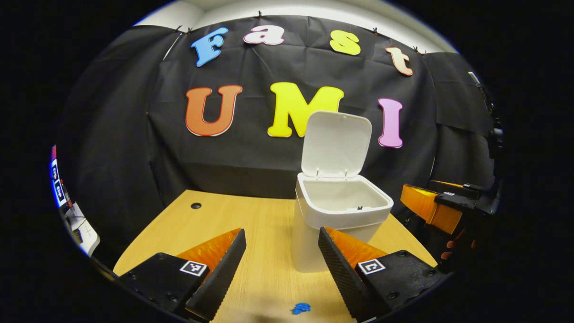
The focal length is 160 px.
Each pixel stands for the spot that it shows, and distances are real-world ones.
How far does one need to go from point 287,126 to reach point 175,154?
0.63 meters

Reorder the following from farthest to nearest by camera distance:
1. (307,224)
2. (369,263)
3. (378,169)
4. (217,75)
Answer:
1. (378,169)
2. (217,75)
3. (307,224)
4. (369,263)

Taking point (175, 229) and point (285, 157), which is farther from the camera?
point (285, 157)

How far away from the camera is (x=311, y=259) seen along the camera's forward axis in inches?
11.00

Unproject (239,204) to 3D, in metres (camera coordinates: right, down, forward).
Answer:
(-0.214, 0.220, 0.633)

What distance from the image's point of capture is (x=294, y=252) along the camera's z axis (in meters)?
0.34

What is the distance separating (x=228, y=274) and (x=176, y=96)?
90.6cm

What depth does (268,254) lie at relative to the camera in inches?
14.78

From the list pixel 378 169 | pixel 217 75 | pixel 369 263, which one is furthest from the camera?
pixel 378 169

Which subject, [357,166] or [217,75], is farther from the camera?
[217,75]

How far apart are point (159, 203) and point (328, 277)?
92.7 cm

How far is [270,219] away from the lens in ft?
1.81

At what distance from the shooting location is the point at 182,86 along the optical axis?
1.922 feet

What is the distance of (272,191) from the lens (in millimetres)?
756

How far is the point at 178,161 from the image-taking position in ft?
2.21

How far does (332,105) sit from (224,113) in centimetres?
51.8

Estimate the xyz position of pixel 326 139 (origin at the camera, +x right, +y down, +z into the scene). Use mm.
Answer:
(100, -66, 374)

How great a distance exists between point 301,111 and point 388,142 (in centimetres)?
50.0

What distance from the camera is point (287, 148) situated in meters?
0.71

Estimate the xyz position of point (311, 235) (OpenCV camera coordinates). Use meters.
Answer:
(0.047, 0.158, 0.251)

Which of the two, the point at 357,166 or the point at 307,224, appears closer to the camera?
the point at 307,224

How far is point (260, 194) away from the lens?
75.6 centimetres

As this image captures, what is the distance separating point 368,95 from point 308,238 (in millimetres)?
771
